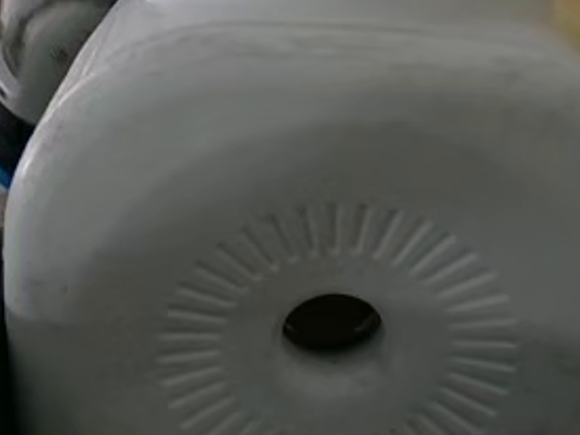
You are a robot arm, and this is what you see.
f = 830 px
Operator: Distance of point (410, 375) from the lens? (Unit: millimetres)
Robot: 73 mm.
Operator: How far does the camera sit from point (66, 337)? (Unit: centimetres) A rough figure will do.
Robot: 7 cm.
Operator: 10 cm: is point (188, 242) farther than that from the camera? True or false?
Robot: False.
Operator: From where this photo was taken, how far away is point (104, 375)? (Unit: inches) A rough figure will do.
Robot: 3 in.
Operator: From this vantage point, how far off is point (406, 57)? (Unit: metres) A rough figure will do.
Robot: 0.06 m.
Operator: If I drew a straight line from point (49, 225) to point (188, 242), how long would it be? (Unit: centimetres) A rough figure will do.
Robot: 1 cm.
